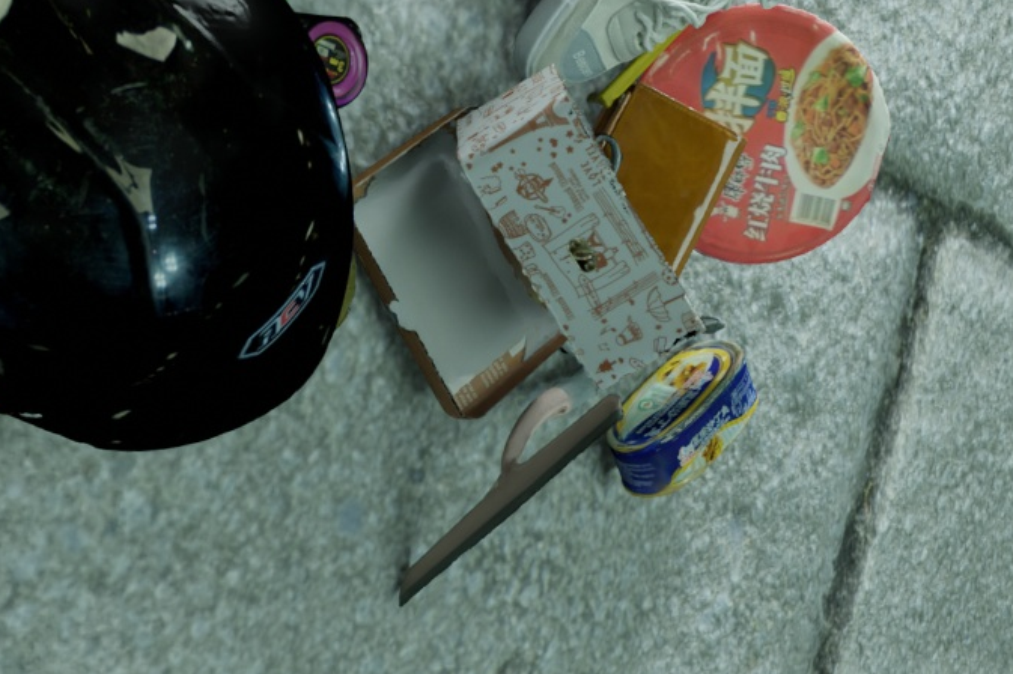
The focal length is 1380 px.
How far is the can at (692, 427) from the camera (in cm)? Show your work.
Endpoints: (619, 477), (744, 353)
Physical span ≈ 13.9 cm
Span in pixels = √((744 − 619)² + (477 − 353)²) = 176 px
Depth = focal length × physical span ÷ span in pixels = 1380 × 13.9 ÷ 176 = 109.0 cm
